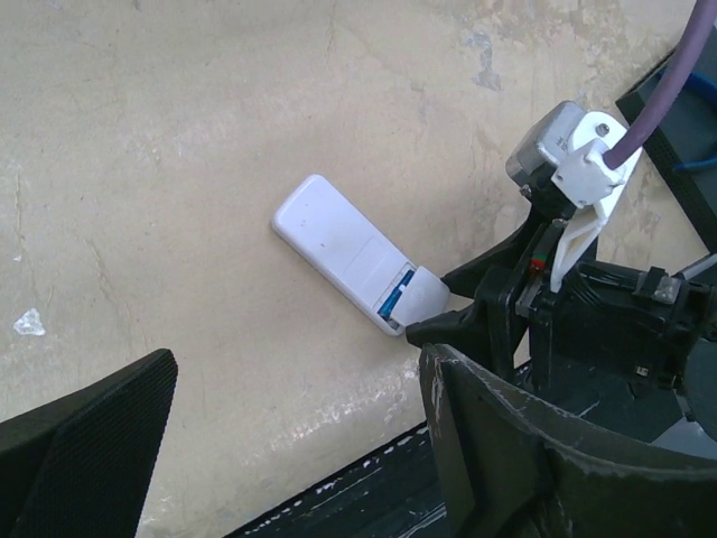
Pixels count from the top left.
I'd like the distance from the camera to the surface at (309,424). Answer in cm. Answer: 34.8
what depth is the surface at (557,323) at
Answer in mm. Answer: 253
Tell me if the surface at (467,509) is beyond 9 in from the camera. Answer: no
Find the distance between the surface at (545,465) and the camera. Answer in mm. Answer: 80
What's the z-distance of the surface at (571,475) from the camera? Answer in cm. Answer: 7.1
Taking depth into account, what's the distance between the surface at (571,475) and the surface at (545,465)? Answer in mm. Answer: 9
